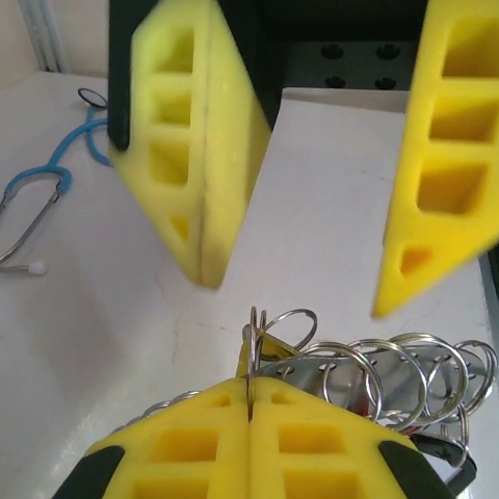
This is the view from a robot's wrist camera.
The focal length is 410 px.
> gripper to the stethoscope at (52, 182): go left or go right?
left
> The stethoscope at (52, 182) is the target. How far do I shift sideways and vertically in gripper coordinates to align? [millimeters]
left 220 millimeters; down 59 millimeters
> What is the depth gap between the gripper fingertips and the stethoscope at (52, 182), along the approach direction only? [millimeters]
373 millimeters
